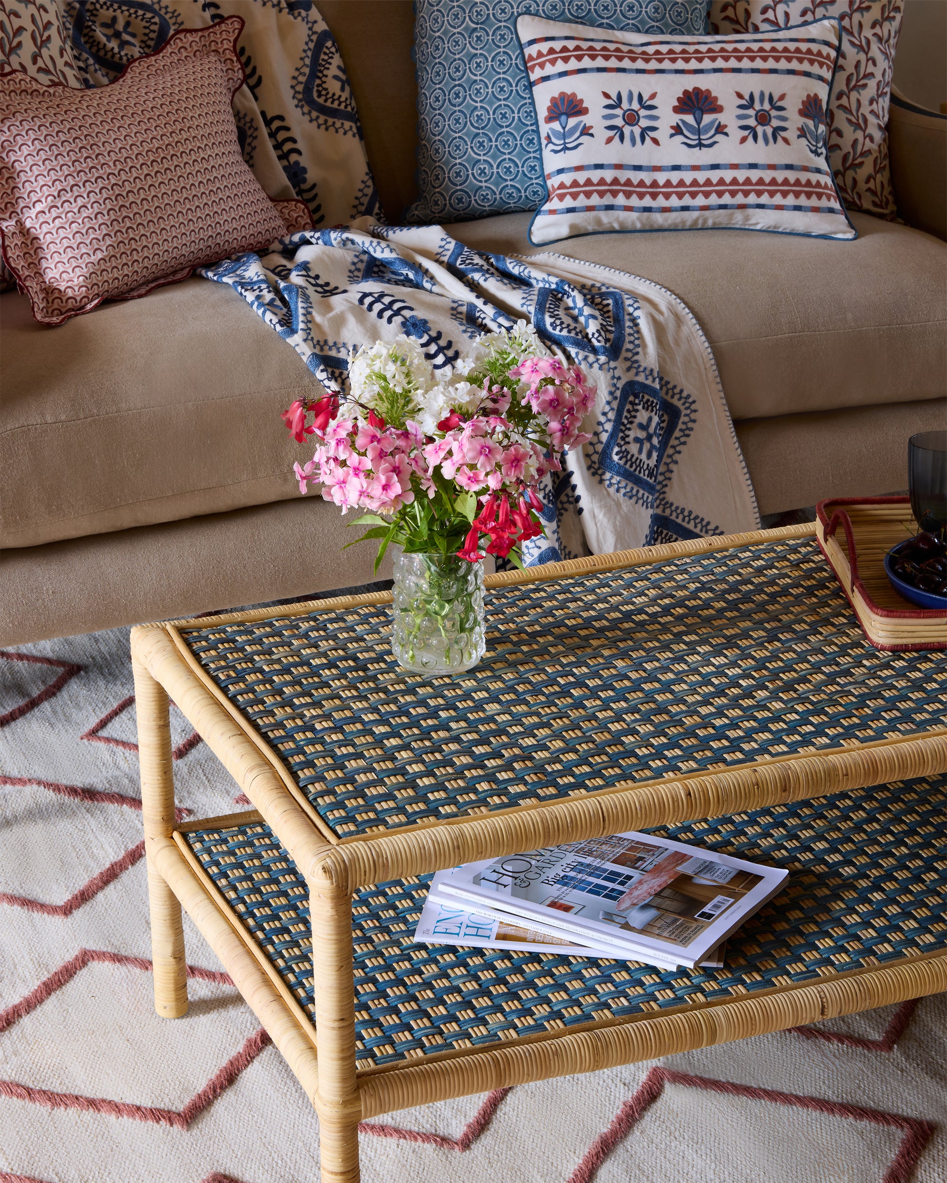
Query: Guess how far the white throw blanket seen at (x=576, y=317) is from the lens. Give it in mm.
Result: 2995 millimeters
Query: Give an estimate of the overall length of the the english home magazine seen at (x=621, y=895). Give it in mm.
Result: 353 millimeters
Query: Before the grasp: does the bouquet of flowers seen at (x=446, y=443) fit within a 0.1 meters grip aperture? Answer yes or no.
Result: No
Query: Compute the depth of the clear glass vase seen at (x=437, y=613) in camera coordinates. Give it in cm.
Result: 201.7 centimeters
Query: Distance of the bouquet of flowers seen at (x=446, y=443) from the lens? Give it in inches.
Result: 75.3 inches
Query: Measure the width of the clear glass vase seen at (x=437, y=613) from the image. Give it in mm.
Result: 125 millimeters
